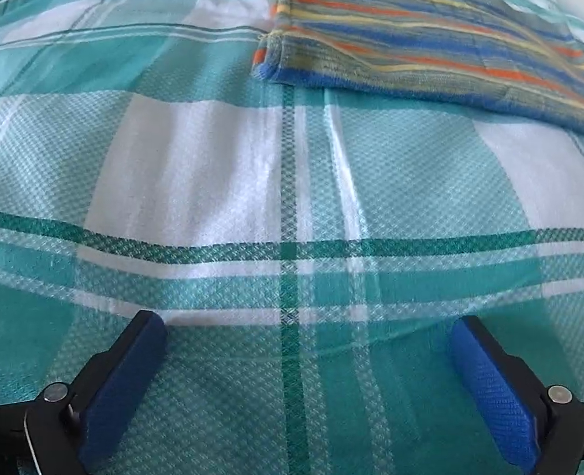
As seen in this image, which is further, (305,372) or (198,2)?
(198,2)

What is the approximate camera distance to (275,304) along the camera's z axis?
10.7cm

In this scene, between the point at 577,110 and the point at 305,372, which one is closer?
the point at 305,372

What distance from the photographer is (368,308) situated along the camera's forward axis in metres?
0.107

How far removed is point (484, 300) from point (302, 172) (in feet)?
0.266

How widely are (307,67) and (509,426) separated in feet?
0.539

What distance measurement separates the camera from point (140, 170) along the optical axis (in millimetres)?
124

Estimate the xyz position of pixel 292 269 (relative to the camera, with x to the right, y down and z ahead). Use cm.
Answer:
(0.0, 1.0, 11.3)

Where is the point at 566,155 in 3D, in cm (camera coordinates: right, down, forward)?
(15.2, -4.3, 15.1)

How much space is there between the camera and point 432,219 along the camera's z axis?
0.402 ft

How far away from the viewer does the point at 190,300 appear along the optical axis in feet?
0.348

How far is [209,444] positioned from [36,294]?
0.242 feet

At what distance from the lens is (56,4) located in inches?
9.25

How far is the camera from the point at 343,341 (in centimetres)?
10.2

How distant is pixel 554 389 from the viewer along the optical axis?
2.47 inches

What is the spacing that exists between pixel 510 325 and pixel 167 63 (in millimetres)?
202

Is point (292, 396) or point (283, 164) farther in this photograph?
point (283, 164)

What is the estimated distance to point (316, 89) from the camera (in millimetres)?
164

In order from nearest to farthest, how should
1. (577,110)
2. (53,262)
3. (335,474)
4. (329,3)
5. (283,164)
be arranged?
(335,474) → (53,262) → (283,164) → (577,110) → (329,3)

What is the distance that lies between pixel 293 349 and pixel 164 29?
0.211 metres

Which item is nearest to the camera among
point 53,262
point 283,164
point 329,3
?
point 53,262

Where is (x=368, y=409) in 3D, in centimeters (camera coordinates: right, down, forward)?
(2.1, 4.9, 9.2)
